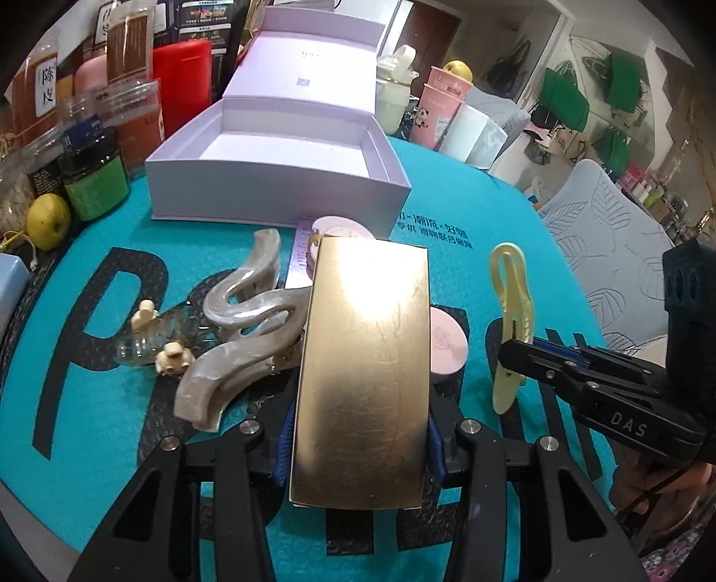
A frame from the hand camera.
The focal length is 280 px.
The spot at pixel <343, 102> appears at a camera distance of 31.5 centimeters.
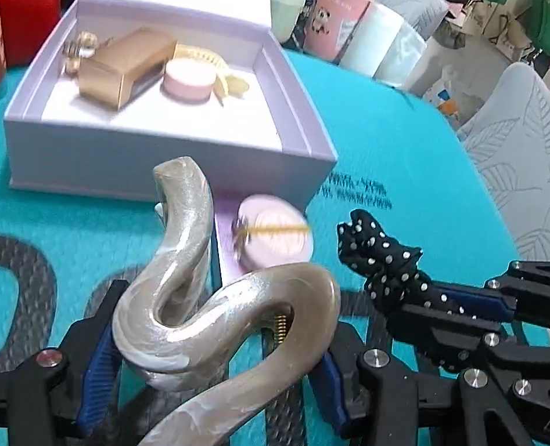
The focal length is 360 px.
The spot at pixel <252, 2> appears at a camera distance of 35.7 centimeters.
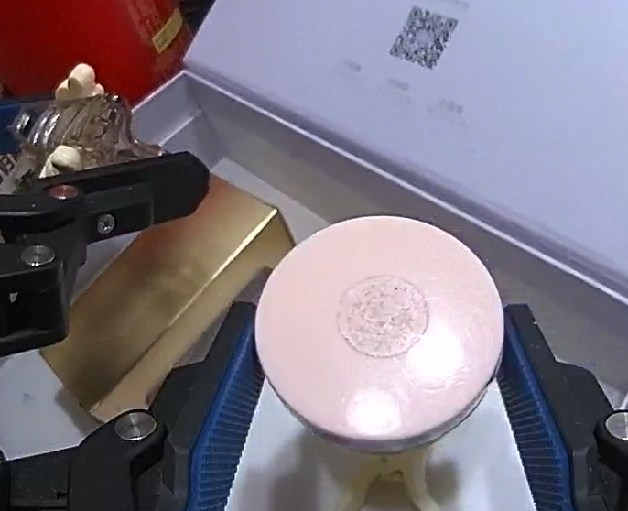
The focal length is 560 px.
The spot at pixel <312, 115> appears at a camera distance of 19.2 centimeters.
